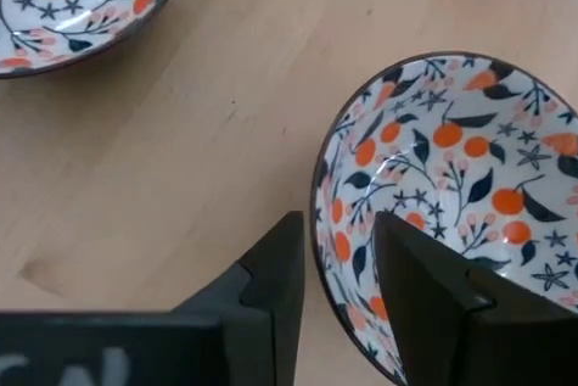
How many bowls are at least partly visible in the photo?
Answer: Two bowls are at least partly visible.
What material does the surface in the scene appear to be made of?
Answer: The surface appears to be made of light-coloured wood.
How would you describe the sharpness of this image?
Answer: Somewhat soft, slightly blurred
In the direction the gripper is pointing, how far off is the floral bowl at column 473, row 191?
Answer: 76mm
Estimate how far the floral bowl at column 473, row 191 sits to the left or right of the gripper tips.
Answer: right 73mm
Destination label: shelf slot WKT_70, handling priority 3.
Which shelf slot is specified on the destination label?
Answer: WKT_70
